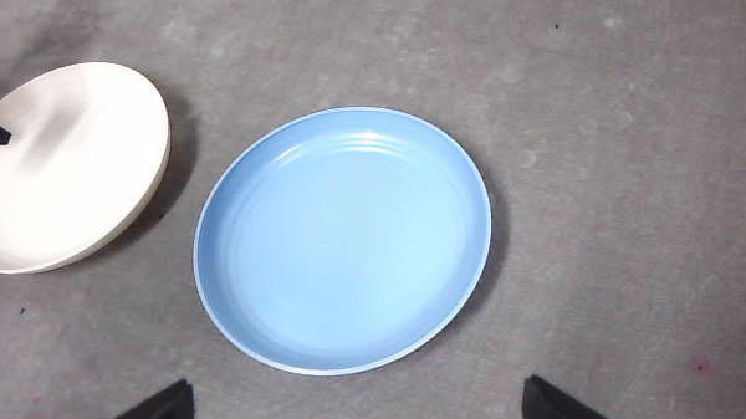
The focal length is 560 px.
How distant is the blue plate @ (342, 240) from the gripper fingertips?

~269mm

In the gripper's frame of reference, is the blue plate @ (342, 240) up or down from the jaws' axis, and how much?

55mm down

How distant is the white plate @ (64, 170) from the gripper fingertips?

~419mm

